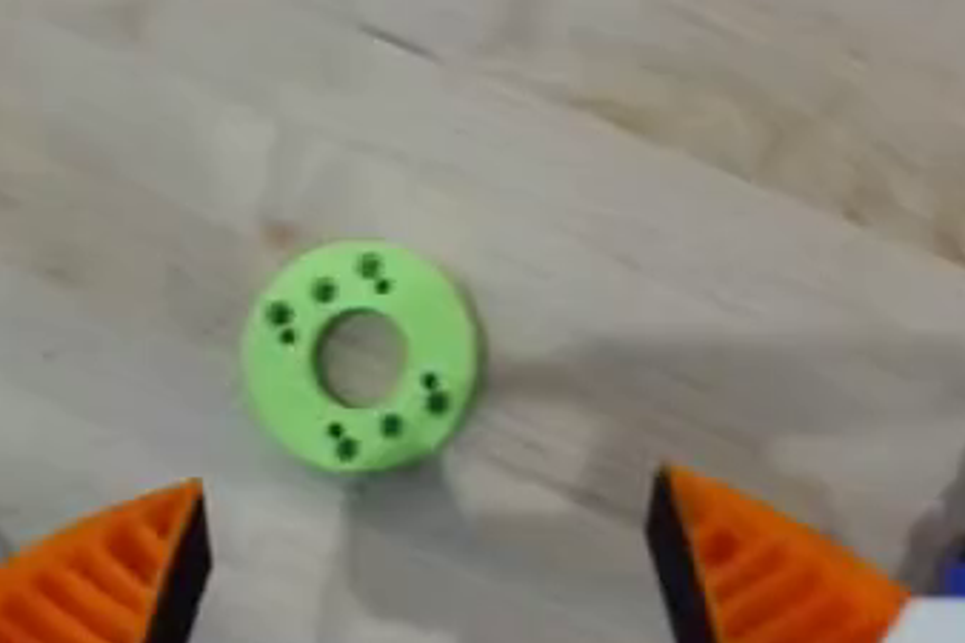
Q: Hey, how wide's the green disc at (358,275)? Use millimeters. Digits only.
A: 89
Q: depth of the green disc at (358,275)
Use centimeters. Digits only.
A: 39.0
